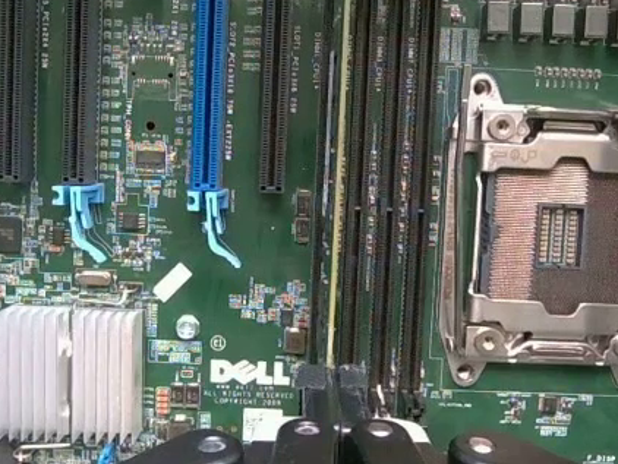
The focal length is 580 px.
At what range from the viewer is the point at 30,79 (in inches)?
7.02

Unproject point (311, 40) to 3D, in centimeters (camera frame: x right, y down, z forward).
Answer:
(0.1, -6.2, 18.3)

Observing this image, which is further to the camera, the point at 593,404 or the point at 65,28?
the point at 593,404

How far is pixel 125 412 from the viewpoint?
0.188 m

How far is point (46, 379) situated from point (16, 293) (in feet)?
0.100

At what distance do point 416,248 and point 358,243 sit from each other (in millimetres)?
19

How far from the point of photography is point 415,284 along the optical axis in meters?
0.192

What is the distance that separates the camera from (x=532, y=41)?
18.5cm

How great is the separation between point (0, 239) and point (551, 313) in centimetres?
18.2

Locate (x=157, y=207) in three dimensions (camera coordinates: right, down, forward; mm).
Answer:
(-50, -8, 188)

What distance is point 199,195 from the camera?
17.5cm

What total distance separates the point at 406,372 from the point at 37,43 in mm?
161

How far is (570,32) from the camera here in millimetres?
178

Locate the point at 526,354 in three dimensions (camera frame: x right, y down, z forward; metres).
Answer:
(0.071, 0.040, 0.193)

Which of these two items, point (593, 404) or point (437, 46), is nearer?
point (437, 46)

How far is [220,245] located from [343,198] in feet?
0.138

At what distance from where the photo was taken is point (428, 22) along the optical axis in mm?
181

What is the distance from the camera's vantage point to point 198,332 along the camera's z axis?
192mm

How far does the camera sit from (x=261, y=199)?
18.9cm

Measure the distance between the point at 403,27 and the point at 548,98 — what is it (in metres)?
0.054
